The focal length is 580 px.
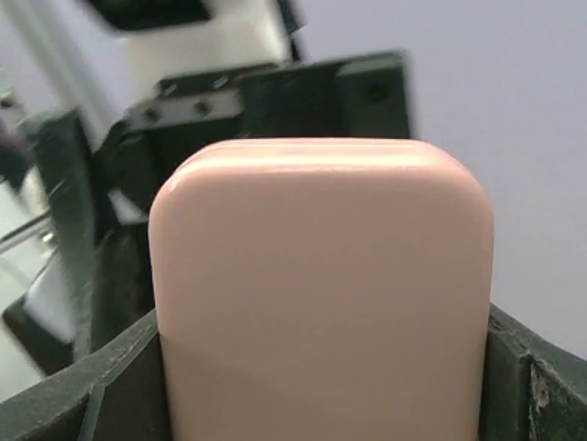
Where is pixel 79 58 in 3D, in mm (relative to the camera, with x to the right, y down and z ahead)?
(-253, -191, 711)

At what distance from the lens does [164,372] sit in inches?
4.71

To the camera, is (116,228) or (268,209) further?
(116,228)

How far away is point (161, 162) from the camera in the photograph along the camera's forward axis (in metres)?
0.233

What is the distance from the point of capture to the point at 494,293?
2.224 feet

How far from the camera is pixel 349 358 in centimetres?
11.4

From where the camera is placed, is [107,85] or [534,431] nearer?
[534,431]

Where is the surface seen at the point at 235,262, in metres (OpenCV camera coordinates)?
(-0.011, 0.008, 0.111)

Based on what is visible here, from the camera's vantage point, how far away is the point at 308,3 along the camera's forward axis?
0.589 meters

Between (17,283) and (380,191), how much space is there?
9.322 feet

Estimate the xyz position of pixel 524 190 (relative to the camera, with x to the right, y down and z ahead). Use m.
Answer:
(0.246, -0.032, 0.604)

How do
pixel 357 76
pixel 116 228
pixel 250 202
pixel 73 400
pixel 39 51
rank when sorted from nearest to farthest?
pixel 73 400
pixel 250 202
pixel 357 76
pixel 116 228
pixel 39 51

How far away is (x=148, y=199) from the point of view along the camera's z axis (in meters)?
0.234

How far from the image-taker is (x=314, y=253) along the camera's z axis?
11.0 centimetres

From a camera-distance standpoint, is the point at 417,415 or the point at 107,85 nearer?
the point at 417,415

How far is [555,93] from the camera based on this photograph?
21.56 inches

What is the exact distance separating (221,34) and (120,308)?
10.9cm

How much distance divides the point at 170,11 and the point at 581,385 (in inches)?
7.12

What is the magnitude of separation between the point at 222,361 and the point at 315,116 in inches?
4.46

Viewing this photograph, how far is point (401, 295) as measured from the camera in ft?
0.362

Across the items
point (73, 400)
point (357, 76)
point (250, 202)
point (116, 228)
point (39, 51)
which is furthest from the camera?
point (39, 51)

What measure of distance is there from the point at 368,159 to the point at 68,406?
0.064 m

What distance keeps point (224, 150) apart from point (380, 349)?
1.97 inches
